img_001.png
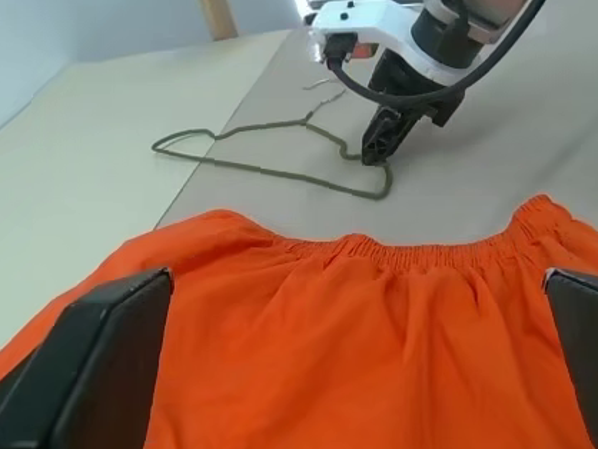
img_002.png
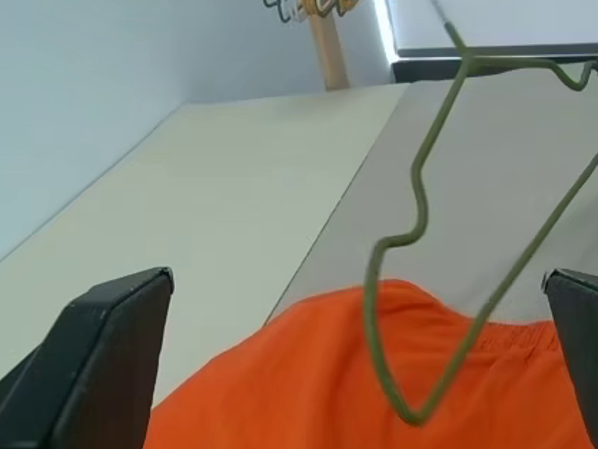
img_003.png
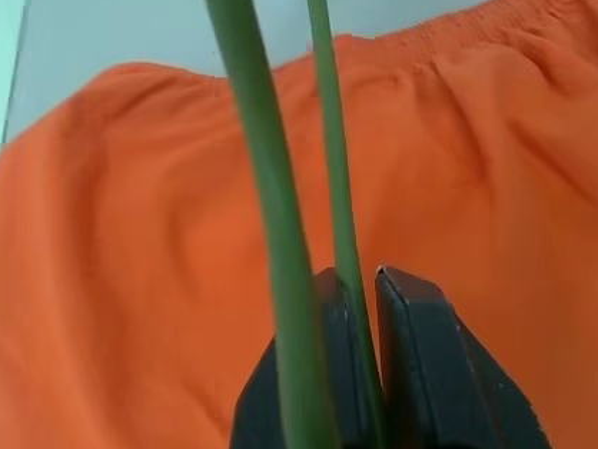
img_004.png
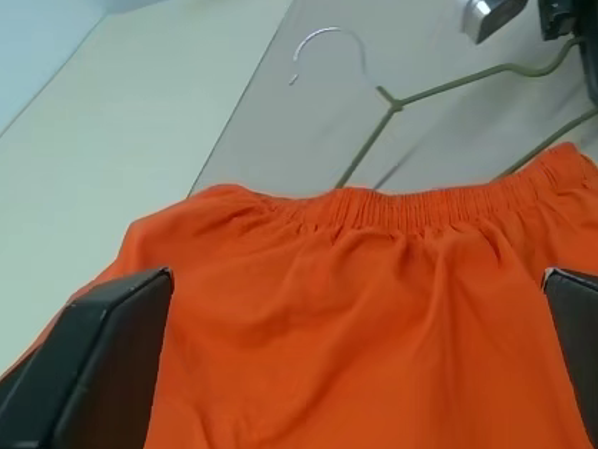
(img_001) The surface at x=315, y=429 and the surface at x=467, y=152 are 27.2cm apart.
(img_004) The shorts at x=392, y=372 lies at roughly 27.3cm from the camera.
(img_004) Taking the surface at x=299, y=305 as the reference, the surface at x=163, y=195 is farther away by 18.3cm.
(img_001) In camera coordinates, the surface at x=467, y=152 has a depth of 45.8cm.
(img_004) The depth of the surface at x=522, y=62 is 42.2cm.
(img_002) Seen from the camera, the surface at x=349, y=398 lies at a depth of 33.0cm.
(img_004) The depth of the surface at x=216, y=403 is 30.0cm.
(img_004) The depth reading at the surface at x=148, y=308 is 9.0cm.
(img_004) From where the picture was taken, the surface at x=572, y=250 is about 28.2cm away.
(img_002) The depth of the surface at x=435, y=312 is 39.0cm.
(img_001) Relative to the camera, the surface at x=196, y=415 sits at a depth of 30.5cm.
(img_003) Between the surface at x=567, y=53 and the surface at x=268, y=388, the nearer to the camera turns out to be the surface at x=268, y=388.
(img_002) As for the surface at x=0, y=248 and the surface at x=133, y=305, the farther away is the surface at x=0, y=248.
